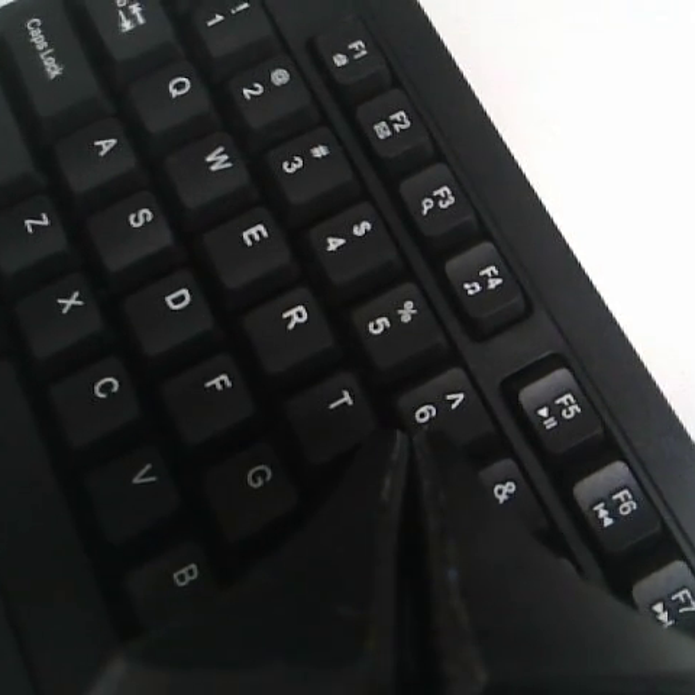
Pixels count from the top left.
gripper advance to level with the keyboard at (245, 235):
4.0 cm
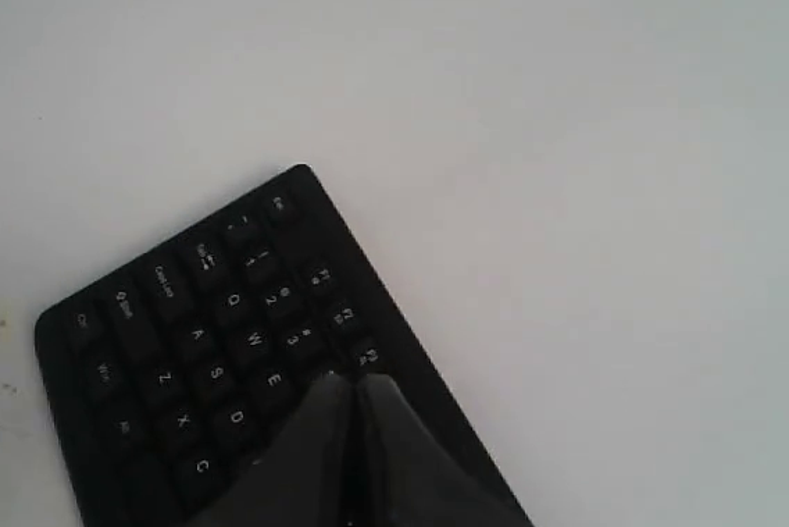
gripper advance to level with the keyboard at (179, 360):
14.2 cm
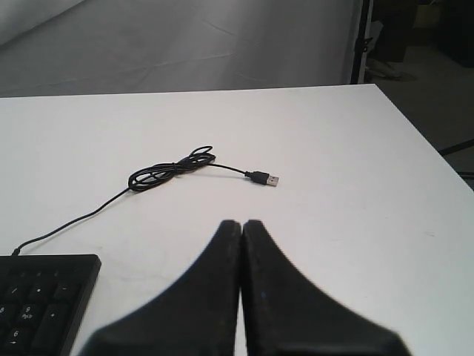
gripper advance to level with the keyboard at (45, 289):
13.4 cm
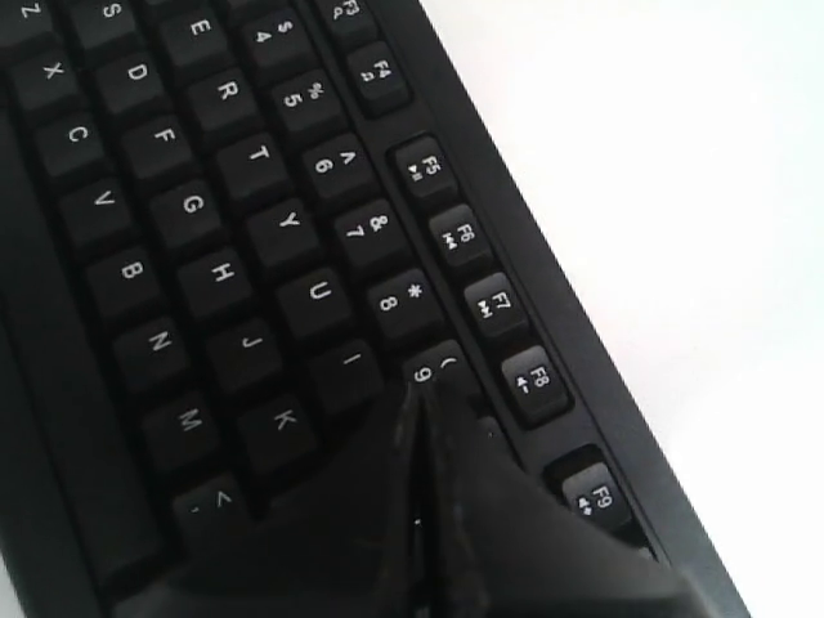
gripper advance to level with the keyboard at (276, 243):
4.5 cm
